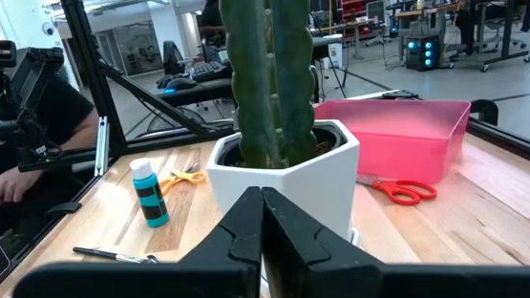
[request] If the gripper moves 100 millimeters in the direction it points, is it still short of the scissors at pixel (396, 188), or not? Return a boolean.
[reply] True
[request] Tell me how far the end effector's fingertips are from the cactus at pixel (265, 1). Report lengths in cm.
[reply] 17.2 centimeters
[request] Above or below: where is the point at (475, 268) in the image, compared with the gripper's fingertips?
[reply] Below
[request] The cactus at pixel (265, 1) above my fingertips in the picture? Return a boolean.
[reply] True
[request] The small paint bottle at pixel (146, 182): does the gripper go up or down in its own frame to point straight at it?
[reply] Down
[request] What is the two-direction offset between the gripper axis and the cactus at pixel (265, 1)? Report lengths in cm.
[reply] 1.3 centimeters right / 7.5 centimeters up
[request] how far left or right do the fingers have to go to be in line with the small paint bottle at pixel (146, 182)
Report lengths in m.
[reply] 0.130 meters left
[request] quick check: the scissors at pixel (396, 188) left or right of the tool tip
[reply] Right
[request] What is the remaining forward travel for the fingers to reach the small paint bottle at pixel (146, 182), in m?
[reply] 0.292 meters
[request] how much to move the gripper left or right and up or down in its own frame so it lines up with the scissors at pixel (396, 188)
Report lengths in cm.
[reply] 21.3 centimeters right / 14.5 centimeters down
